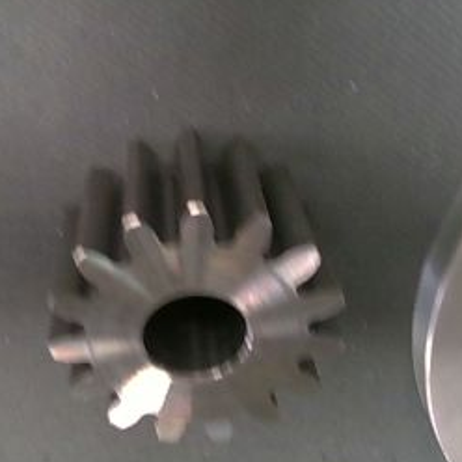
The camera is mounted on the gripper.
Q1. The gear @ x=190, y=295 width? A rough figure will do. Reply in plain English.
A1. The gear @ x=190, y=295 is approximately 42 mm in width.

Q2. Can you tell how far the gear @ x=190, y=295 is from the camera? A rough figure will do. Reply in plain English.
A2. In this image, the depth of the gear @ x=190, y=295 is roughly 100 mm.

